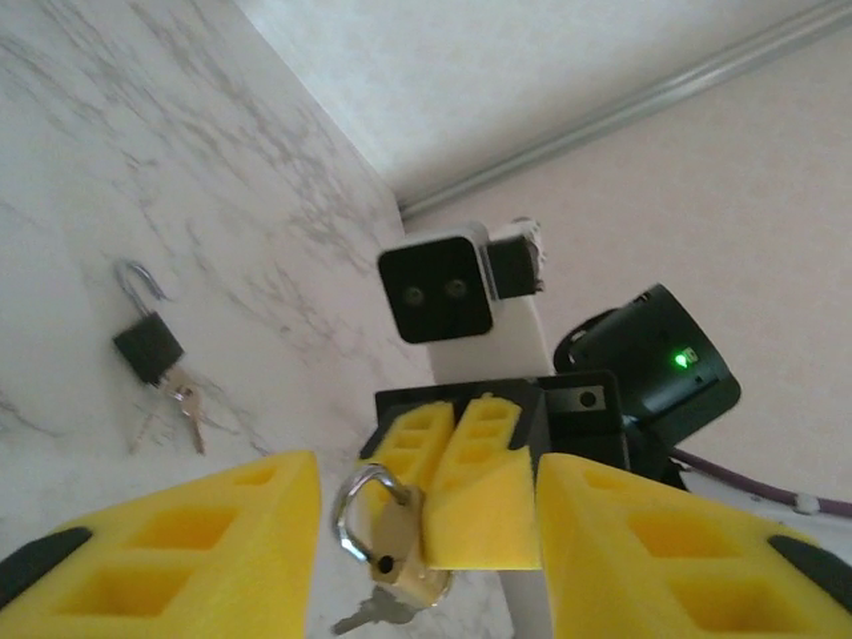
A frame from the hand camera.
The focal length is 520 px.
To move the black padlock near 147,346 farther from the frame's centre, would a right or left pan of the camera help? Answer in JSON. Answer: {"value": "right"}
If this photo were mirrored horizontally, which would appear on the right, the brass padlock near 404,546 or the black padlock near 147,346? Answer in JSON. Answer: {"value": "the black padlock"}
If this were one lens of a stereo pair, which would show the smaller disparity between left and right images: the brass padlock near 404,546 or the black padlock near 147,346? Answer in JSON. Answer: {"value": "the black padlock"}
